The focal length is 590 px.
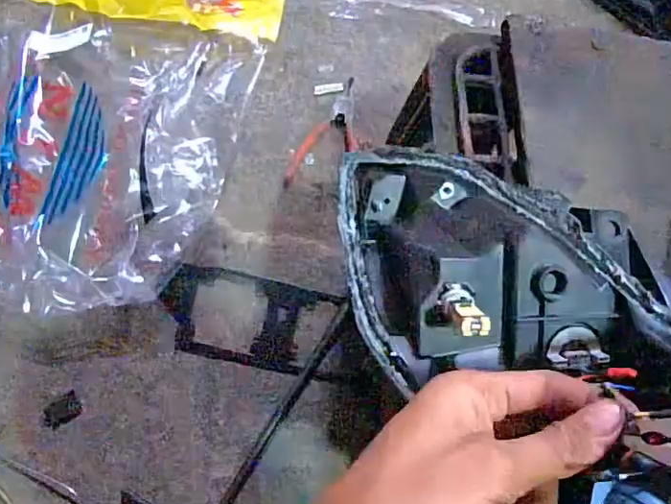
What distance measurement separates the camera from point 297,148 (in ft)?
2.157

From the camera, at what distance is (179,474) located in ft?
1.829

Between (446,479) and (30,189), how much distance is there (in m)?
0.553

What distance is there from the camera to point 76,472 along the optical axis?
0.543 meters

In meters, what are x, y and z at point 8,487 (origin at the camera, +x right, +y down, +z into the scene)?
(-0.366, 0.229, 0.522)

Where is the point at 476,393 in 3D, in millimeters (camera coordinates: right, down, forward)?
(55, 56, 225)

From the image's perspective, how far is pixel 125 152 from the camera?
59.3 centimetres

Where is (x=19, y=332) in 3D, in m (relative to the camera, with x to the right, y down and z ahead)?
(-0.340, 0.073, 0.553)

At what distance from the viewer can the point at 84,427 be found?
1.828ft

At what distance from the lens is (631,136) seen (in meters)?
0.380

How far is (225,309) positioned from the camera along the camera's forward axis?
23.70 inches

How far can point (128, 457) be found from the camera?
1.828ft

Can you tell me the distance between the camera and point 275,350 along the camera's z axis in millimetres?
598
